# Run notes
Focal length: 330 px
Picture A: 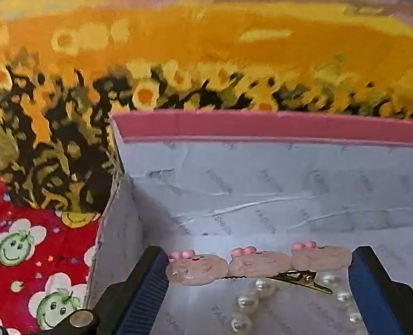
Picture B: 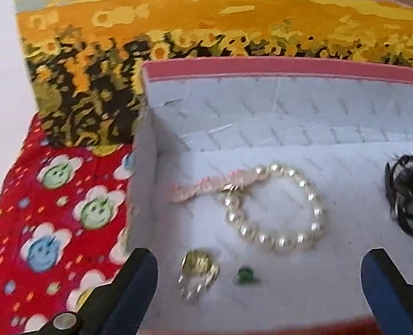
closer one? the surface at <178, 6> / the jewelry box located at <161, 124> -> The surface at <178, 6>.
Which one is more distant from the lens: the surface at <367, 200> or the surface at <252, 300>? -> The surface at <367, 200>.
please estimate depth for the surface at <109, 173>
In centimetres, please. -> 27 centimeters.
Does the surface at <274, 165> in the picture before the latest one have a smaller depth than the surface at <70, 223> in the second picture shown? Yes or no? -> Yes.
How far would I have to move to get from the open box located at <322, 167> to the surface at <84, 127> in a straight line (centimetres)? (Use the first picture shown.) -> 13 centimeters.
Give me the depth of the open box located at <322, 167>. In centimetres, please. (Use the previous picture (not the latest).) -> 16 centimeters.
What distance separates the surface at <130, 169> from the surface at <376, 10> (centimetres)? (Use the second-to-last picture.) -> 14 centimeters.
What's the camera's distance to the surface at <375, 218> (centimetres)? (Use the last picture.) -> 23 centimeters.
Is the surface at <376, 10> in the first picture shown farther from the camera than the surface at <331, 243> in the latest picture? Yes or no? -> No.
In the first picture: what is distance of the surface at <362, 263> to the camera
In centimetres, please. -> 10 centimeters.
